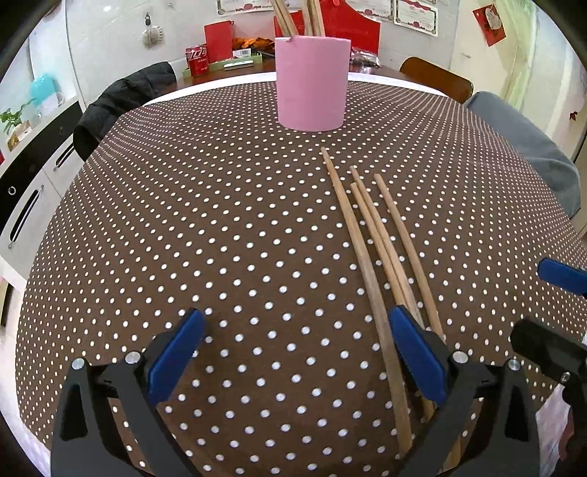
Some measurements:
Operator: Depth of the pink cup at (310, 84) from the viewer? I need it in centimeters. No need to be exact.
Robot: 18 cm
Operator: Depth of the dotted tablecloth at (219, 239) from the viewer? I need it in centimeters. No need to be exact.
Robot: 14 cm
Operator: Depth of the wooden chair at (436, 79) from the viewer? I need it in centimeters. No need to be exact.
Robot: 57 cm
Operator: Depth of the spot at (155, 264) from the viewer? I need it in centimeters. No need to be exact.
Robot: 13 cm
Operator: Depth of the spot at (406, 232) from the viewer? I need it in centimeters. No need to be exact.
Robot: 14 cm
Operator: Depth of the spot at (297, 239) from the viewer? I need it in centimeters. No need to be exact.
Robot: 14 cm
